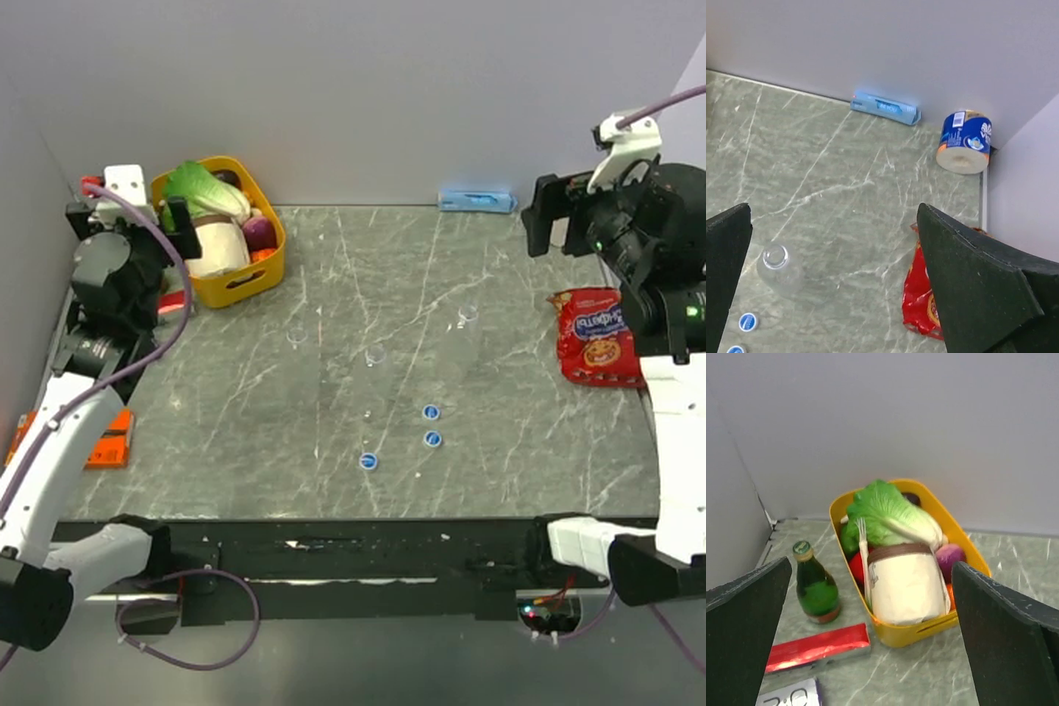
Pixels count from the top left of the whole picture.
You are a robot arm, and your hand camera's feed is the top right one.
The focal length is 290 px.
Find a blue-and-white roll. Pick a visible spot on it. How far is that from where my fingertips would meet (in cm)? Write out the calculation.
Where the fingertips would meet: at (833, 210), depth ≈ 14.9 cm
Blue-and-white roll: at (965, 142), depth ≈ 58.5 cm
Ahead = object depth - fingertip depth = 58.5 - 14.9 = 43.6 cm
Right of the fingertips ≈ 25.2 cm
Down from the fingertips ≈ -8.4 cm
Distance = √(ahead² + right² + down²) = √(43.6² + 25.2² + (-8.4)²) = 51.1 cm
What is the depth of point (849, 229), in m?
0.58
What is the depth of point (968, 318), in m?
0.09
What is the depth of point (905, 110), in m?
0.69
